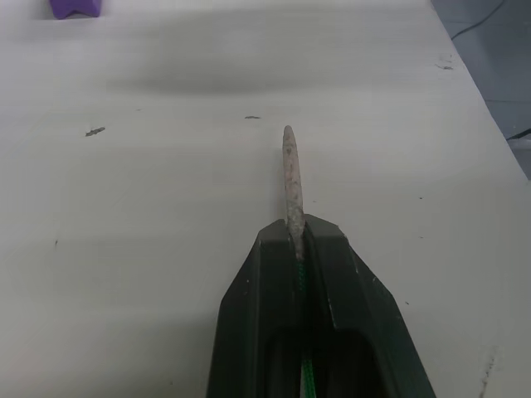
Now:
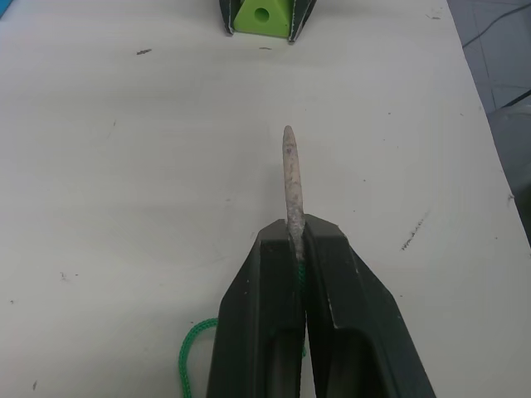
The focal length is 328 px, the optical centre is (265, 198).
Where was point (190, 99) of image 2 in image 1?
[160, 196]
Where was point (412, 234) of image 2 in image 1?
[484, 384]
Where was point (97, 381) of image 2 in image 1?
out of view
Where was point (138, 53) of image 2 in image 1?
[87, 134]
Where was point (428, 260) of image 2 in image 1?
out of view
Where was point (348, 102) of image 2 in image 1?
[364, 186]
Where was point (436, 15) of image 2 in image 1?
[447, 64]
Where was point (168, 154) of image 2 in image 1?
[134, 287]
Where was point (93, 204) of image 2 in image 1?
[24, 384]
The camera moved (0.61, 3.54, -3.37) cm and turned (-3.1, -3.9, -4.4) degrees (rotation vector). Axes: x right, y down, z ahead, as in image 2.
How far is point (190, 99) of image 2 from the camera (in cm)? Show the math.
Same point in image 1: (160, 196)
Lens distortion: small
Without the rotation = (160, 196) rotated by (3.1, 3.9, 4.4) degrees = (185, 171)
Disparity in y = 171 - 99 = 72 px
Pixels from centre = 171 - 198 = -27 px
Depth = (focal length × move down - pixels from centre × move ahead) / disparity = (328 × 3.54 - (-27) × (-3.37)) / 72 = (1161.12 - 90.99) / 72 = 1070.13 / 72 = 14.9 cm
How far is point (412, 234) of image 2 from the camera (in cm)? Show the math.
Same point in image 1: (484, 384)
Lens distortion: small
Without the rotation = (484, 384) rotated by (3.1, 3.9, 4.4) degrees = (496, 386)
Disparity in y = 386 - 234 = 152 px
Pixels from centre = 386 - 198 = 188 px
Depth = (focal length × move down - pixels from centre × move ahead) / disparity = (328 × 3.54 - 188 × (-3.37)) / 152 = (1161.12 - (-633.56)) / 152 = 1794.68 / 152 = 11.8 cm
